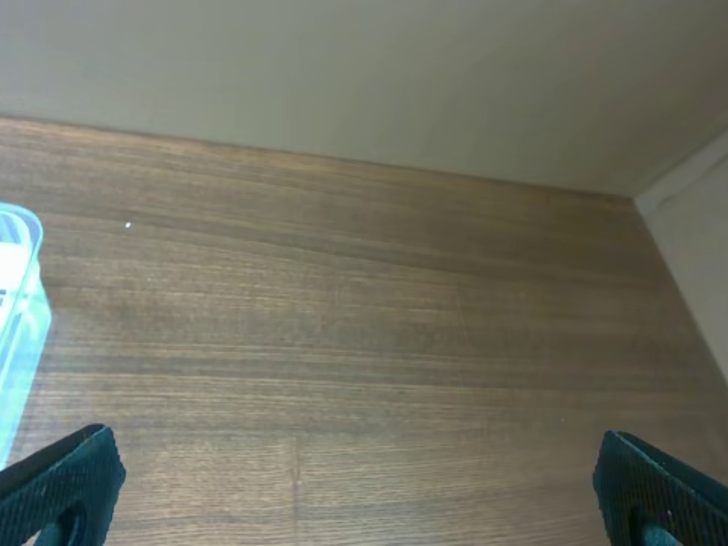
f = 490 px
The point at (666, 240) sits 0.628 meters from the camera.
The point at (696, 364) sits 0.544 meters from the camera.
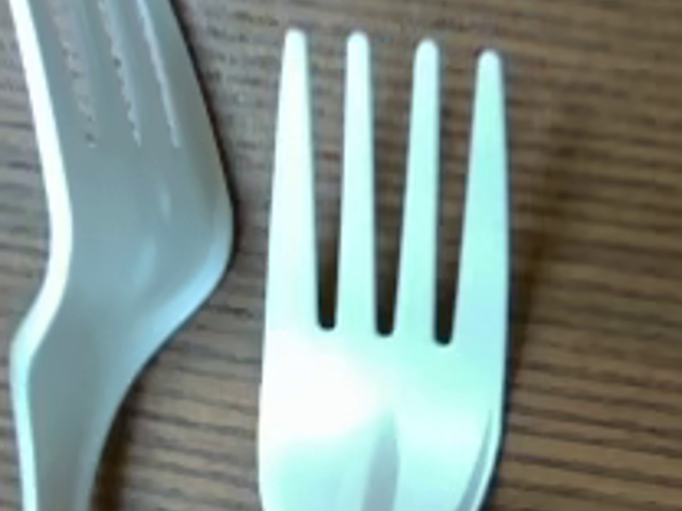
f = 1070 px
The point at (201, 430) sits 0.123 meters from the camera.
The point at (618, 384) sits 0.113 meters from the camera.
